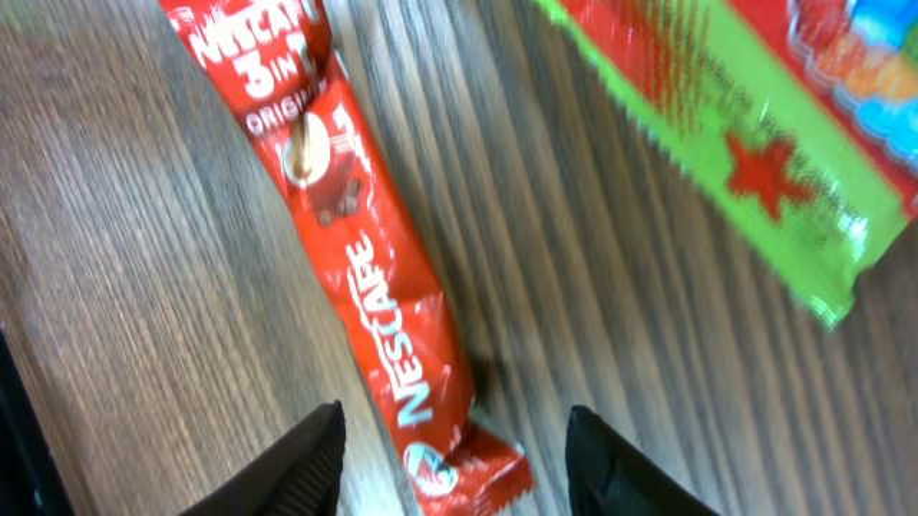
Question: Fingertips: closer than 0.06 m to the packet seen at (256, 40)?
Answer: no

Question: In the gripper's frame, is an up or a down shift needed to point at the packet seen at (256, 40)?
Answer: up

